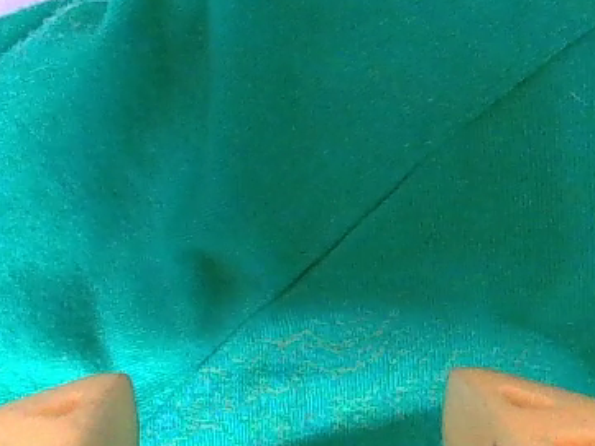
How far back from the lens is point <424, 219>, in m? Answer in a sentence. From where the picture was taken, point <424, 219> is about 0.120 m away.
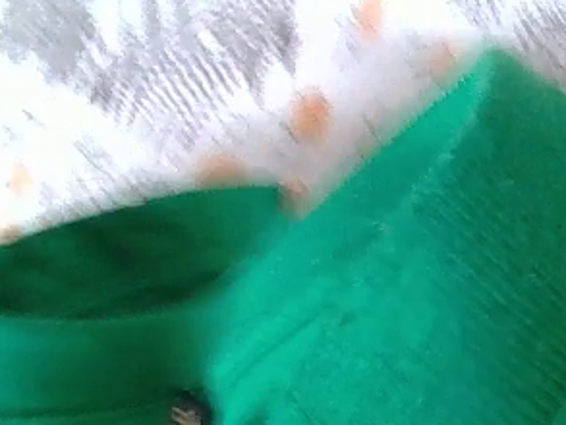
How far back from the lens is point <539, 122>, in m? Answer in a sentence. From where the picture was taken, point <539, 122> is about 0.082 m away.
